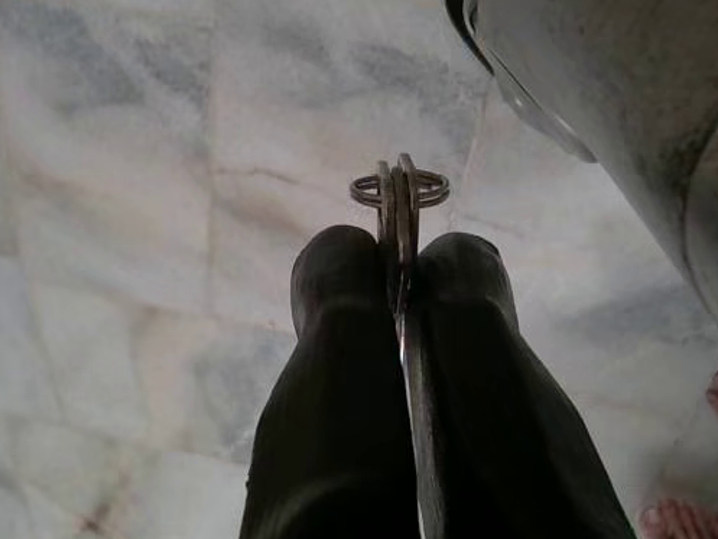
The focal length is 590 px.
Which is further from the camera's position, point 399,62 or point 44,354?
point 44,354

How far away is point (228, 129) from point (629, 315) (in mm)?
491

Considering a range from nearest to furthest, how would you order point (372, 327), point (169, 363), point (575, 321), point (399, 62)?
point (372, 327), point (399, 62), point (575, 321), point (169, 363)

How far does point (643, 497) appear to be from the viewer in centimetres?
78.7

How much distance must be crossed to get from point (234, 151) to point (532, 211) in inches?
13.06

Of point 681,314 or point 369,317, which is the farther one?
point 681,314

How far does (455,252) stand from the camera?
0.09 metres

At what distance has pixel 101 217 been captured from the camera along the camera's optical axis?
0.73 meters

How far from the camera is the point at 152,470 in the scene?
91.6 centimetres

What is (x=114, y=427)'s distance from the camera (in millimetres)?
893

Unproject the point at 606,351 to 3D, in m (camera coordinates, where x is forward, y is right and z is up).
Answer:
(0.680, 0.287, -0.096)

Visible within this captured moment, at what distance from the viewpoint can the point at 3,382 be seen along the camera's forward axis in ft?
2.98

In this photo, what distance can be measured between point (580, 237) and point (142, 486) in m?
0.77

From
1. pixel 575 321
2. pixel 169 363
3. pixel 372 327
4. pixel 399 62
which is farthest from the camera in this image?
pixel 169 363

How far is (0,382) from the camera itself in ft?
2.99

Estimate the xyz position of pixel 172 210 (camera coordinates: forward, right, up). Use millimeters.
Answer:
(697, -224, 71)

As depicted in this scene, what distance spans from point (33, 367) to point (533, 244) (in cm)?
74.7

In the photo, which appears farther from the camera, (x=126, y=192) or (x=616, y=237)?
(x=126, y=192)

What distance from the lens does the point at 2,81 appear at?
0.67 m

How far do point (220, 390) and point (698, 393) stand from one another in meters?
0.60

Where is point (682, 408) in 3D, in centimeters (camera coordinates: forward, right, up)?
(70.4, 38.8, -16.6)

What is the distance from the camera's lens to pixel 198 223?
697mm

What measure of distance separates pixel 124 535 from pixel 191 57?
82.0 centimetres
